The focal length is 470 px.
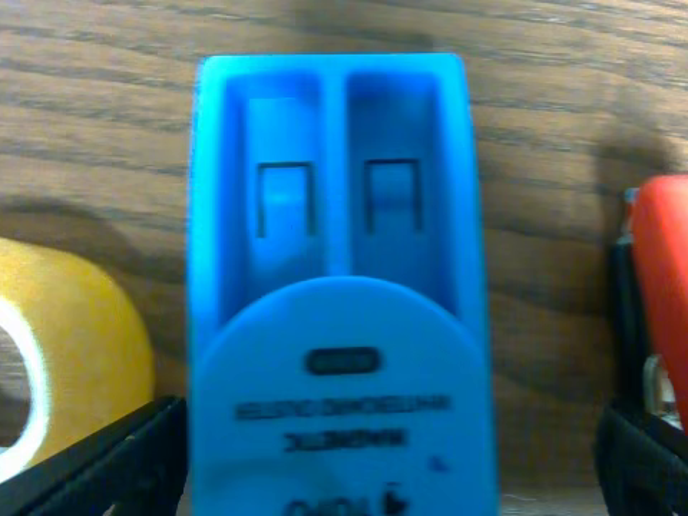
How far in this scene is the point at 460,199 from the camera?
87 mm

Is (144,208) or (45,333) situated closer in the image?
(45,333)

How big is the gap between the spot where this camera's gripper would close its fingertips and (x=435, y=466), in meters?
0.02

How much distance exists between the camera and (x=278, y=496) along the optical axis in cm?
7.5

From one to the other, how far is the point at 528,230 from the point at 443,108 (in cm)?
3.6

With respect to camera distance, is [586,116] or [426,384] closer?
[426,384]

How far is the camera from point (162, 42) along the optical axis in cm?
11.4

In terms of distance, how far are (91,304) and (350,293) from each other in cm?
5.1

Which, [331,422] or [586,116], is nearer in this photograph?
[331,422]

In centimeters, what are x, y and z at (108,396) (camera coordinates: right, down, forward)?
(-4.4, 2.6, 9.2)

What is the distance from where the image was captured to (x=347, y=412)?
76mm

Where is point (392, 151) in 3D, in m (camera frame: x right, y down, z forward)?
(0.010, -0.023, 0.099)

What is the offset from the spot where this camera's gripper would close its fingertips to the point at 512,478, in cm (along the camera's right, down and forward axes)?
(2.9, 1.5, 0.5)

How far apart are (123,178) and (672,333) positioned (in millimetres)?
118

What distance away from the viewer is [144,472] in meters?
0.08

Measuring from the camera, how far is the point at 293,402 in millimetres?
77

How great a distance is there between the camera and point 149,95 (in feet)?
0.37

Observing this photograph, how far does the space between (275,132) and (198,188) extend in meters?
0.02

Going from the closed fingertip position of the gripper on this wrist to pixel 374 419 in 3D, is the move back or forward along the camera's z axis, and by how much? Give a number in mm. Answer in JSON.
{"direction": "back", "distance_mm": 19}

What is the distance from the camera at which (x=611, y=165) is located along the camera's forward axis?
10.7cm

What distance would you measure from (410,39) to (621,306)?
0.08 meters

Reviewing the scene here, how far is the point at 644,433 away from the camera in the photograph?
7.3 cm

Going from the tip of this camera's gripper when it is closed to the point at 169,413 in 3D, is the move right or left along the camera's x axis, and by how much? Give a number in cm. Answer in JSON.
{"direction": "left", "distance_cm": 4.1}

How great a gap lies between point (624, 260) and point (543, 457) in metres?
0.05

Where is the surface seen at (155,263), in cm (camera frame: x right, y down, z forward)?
(-4.1, 0.1, 10.8)
